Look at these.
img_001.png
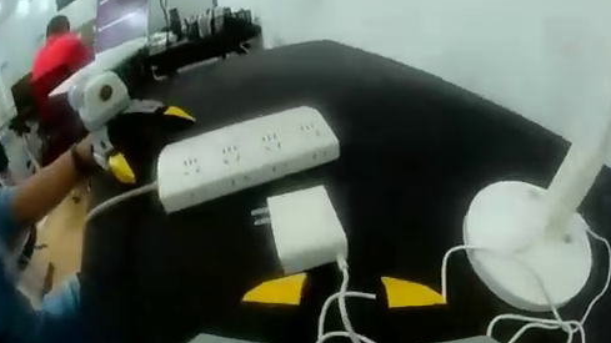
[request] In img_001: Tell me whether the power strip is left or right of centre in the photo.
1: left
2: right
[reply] 1
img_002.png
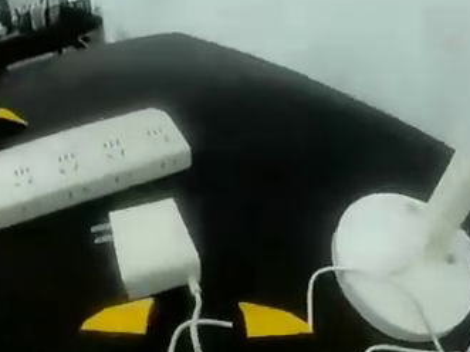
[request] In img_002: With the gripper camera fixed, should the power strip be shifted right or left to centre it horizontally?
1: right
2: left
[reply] 1
